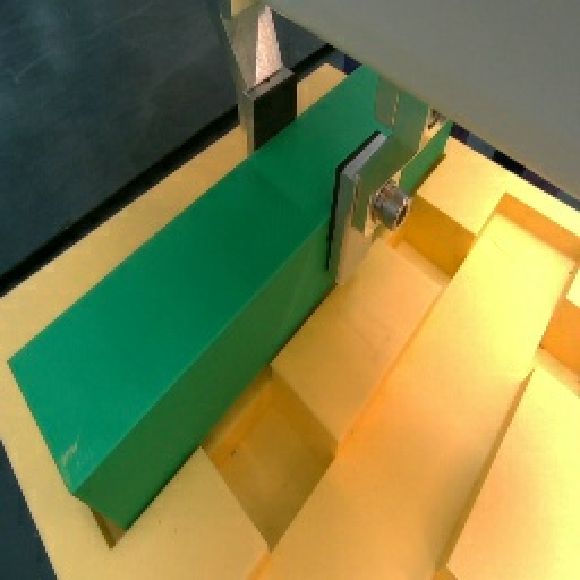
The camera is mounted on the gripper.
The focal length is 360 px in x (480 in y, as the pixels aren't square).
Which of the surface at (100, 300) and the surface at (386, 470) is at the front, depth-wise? The surface at (100, 300).
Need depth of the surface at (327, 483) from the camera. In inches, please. Around 4.8 inches.
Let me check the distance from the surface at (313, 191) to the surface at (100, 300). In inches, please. Around 2.9 inches.
